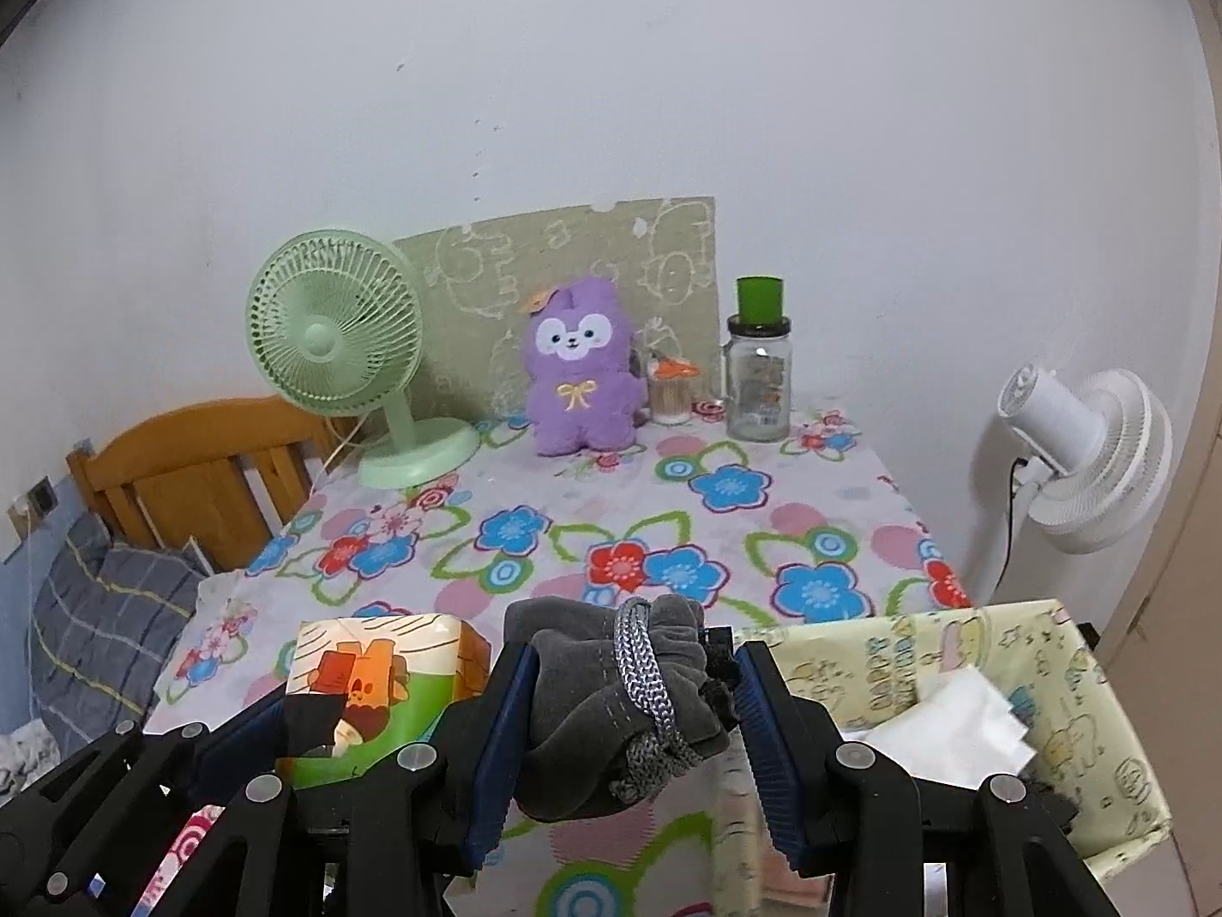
The dark grey drawstring pouch is how far from the camera? (in m) Format: JSON Answer: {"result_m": 0.101}
The purple plush toy is how far from the camera? (in m) Format: JSON Answer: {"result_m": 0.594}
The pale yellow cartoon-print bin is how far from the camera? (in m) Format: JSON Answer: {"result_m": 0.242}
The white fan is how far from the camera? (in m) Format: JSON Answer: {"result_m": 0.550}
Can I get the width of the purple plush toy? (in m) Format: JSON Answer: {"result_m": 0.124}
What's the distance between the white fan at column 1074, row 473 and the purple plush toy at column 584, row 392? (in m) Format: JSON Answer: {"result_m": 0.683}
If you stretched a string from the pale yellow cartoon-print bin at column 860, row 667 straight to the dark grey drawstring pouch at column 622, row 718, how long would it be? (in m) Format: JSON Answer: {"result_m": 0.185}
